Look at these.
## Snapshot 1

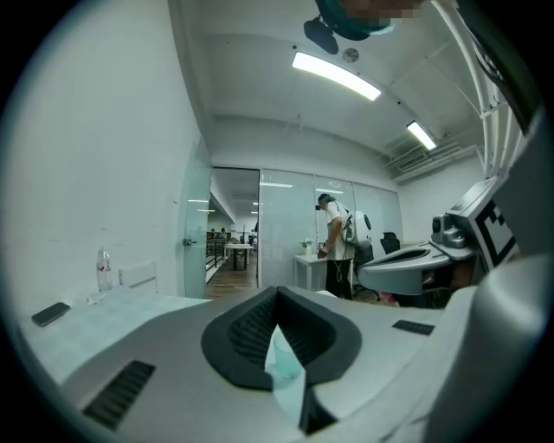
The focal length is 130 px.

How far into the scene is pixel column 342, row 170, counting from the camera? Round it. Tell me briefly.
Maybe 280 cm.
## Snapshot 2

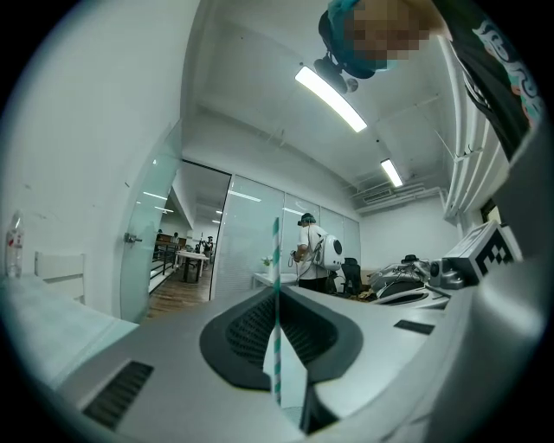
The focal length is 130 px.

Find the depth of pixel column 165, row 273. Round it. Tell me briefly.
Close to 287 cm.
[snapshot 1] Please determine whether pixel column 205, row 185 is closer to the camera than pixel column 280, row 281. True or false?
True.
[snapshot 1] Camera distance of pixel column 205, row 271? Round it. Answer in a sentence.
Pixel column 205, row 271 sits about 188 cm away.
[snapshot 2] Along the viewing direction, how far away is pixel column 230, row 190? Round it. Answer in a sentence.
It's roughly 206 cm from the lens.
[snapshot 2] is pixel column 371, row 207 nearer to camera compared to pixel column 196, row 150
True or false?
False.
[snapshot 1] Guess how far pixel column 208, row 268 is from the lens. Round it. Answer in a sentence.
Pixel column 208, row 268 sits about 333 cm away.
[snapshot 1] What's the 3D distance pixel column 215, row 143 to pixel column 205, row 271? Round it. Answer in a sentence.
The distance is about 233 cm.
